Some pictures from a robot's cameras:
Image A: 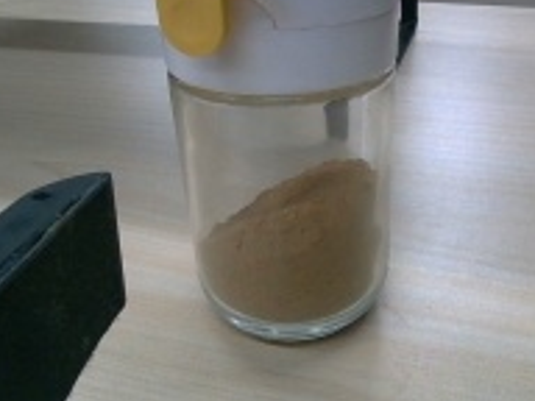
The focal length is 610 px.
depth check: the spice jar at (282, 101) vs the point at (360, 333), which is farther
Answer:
point at (360, 333)
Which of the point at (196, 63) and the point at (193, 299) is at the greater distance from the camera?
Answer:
point at (193, 299)
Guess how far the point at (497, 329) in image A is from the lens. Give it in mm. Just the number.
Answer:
189
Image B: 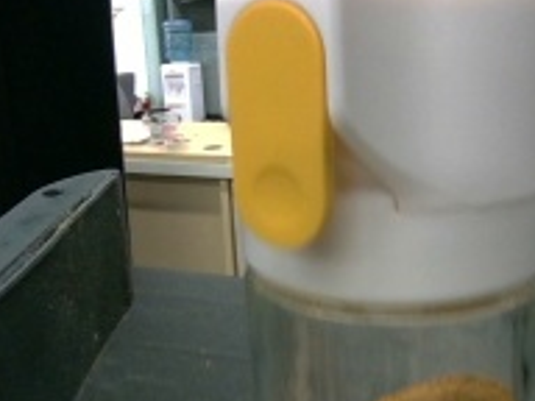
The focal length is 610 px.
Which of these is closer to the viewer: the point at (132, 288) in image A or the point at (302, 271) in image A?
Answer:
point at (302, 271) in image A
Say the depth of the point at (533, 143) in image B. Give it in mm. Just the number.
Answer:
89
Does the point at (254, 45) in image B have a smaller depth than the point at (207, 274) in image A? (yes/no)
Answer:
Yes
